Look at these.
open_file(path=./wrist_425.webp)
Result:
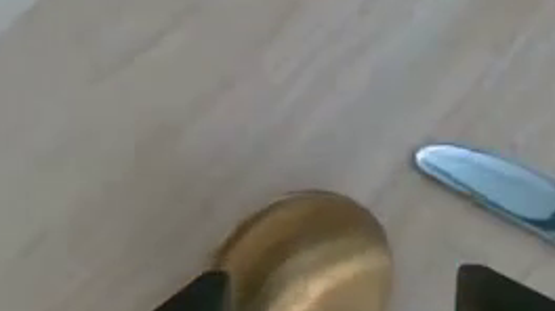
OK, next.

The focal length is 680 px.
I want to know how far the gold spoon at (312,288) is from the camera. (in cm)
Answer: 15.3 cm.
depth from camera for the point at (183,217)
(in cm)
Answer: 16.7 cm.
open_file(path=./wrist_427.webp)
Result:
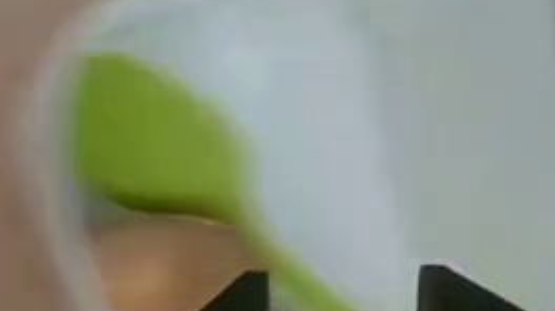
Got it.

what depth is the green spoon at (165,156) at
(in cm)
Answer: 18.9 cm.
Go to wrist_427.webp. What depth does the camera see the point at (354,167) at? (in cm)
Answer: 24.2 cm.
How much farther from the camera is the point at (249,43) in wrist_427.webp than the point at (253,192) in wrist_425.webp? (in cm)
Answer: 4.5 cm.
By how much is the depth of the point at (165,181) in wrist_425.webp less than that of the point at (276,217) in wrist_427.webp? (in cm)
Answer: 5.9 cm.
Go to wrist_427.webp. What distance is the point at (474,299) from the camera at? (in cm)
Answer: 8.9 cm.
